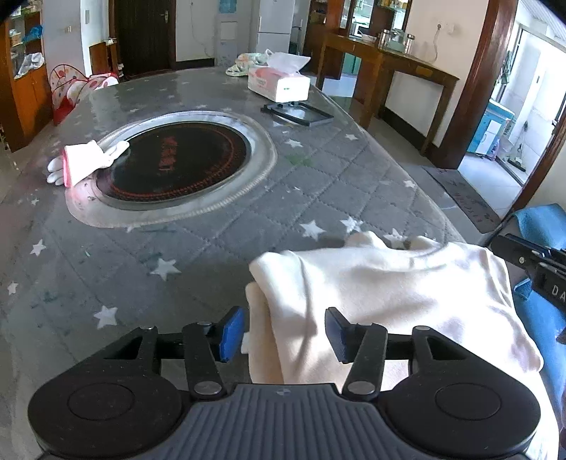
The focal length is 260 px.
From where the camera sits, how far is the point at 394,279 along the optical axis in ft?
0.65

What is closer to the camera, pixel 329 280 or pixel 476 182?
pixel 329 280

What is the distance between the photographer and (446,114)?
156.1 cm

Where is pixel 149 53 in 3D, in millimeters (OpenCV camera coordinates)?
(-2066, -2975, 2773)

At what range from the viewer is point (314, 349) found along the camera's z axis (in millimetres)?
157

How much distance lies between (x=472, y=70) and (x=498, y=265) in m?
1.94

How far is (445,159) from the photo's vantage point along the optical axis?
1.78 meters

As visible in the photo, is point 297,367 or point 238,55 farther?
point 238,55

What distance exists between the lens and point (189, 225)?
0.811 feet

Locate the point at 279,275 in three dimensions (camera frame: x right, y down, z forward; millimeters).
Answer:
(-4, 19, 181)

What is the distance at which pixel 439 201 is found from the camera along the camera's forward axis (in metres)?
1.51

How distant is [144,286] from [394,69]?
1.72 metres

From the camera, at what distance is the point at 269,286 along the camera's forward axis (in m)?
0.17

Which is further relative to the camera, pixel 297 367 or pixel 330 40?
pixel 330 40

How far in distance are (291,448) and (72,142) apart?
57.5 cm

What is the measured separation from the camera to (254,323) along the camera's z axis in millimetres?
174

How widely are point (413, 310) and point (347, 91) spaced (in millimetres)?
3484
